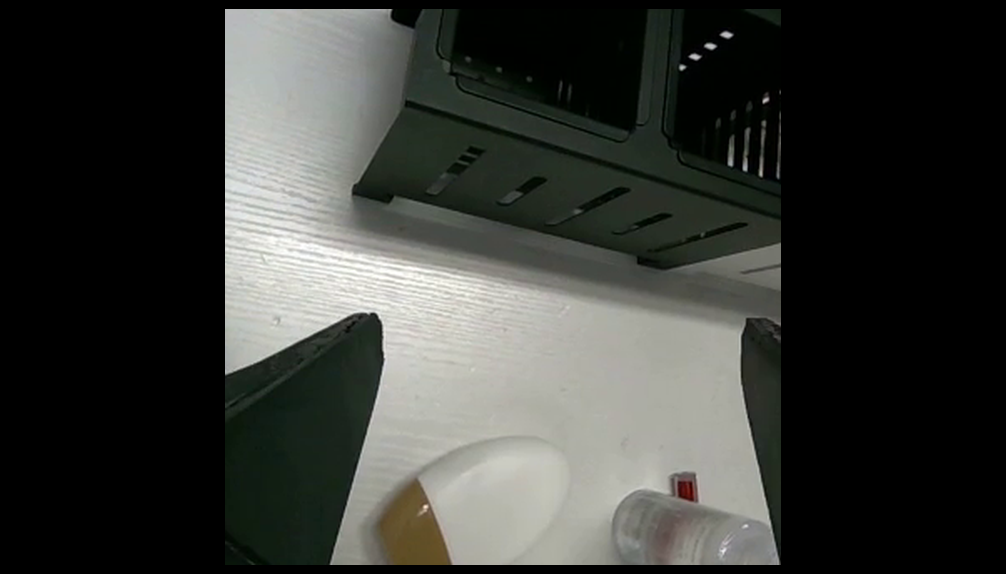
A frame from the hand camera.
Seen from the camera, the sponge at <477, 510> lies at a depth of thirty-one centimetres.
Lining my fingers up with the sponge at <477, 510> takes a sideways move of four centimetres to the left.
